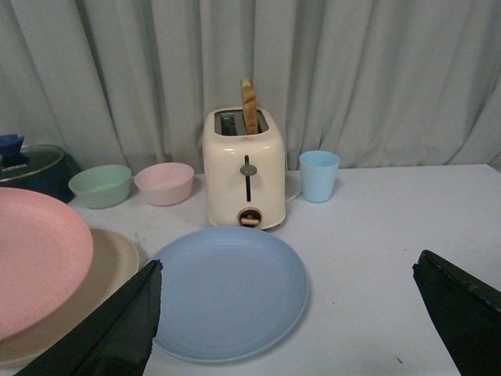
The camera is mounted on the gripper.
Input: From the wrist cam's point of view, where is the blue plate at (236, 281) relative to the gripper's aim, horizontally and vertically? Round it.
Output: The end effector points straight at the blue plate at (236, 281) after shifting 3 cm left and 26 cm down.
Input: Fingertips to the pink plate at (45, 239), what's the distance? Round it.
Output: Straight-line range from the fingertips to the pink plate at (45, 239): 43 cm.
Input: Horizontal and vertical move so the jaws point at the beige plate at (115, 262)? Round it.
Output: To face the beige plate at (115, 262) head-on, the hand should translate 22 cm left and 26 cm down.
Input: how much further forward from fingertips to the beige plate at (115, 262)
Round it.
Output: The remaining forward travel before the fingers are even with the beige plate at (115, 262) is 28 cm.
Input: gripper pushed 50 cm where it points... still short of the blue plate at (236, 281)? Write 1 for yes and 0 for no.
Output: 0
